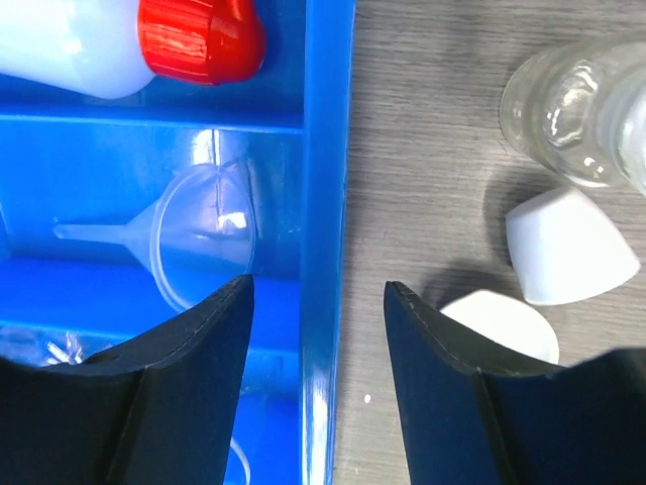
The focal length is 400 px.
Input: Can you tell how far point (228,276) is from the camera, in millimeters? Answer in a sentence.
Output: In camera coordinates, point (228,276) has a depth of 202 mm.
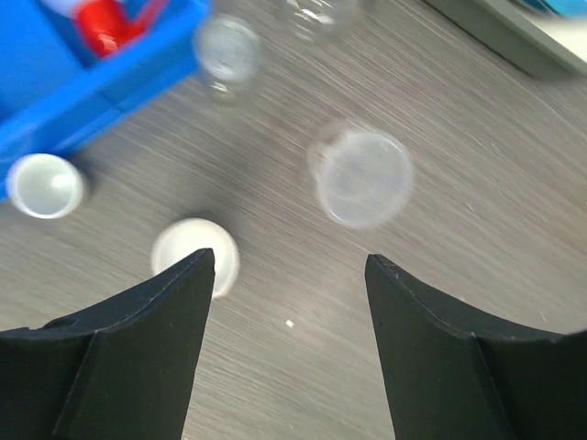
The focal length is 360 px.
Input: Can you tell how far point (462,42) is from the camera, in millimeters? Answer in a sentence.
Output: In camera coordinates, point (462,42) has a depth of 336 mm.
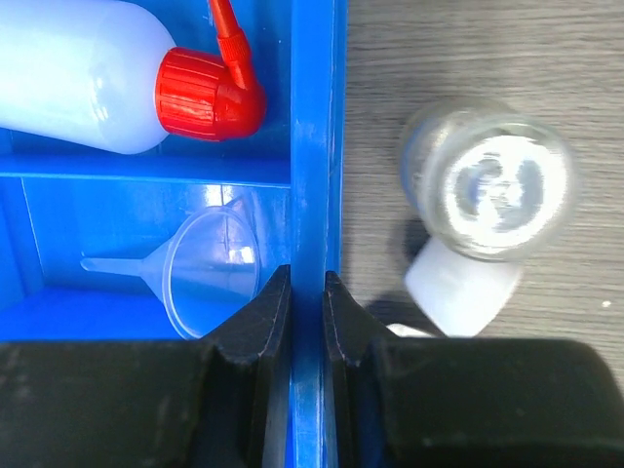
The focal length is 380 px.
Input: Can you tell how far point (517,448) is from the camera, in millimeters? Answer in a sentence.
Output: In camera coordinates, point (517,448) has a depth of 29 mm.
